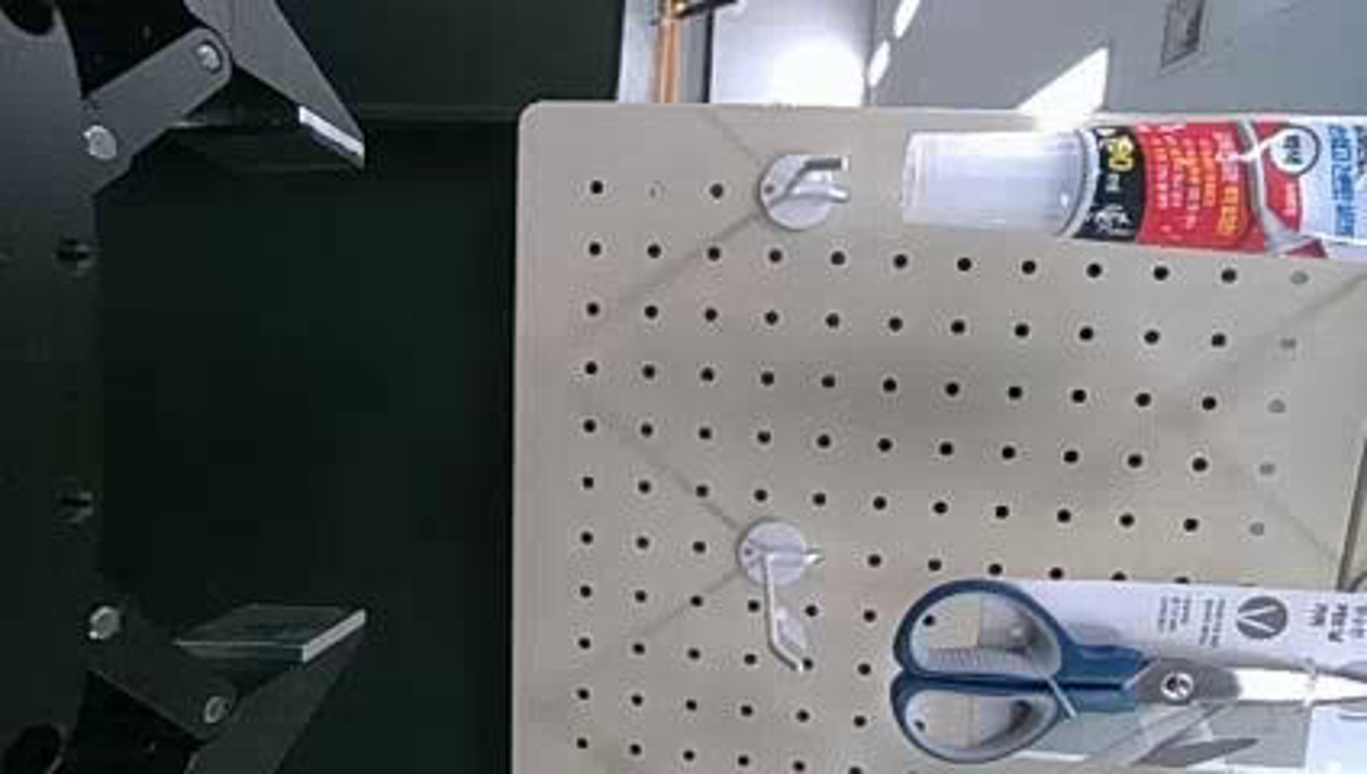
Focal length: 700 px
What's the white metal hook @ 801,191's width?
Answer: 4.0 centimetres
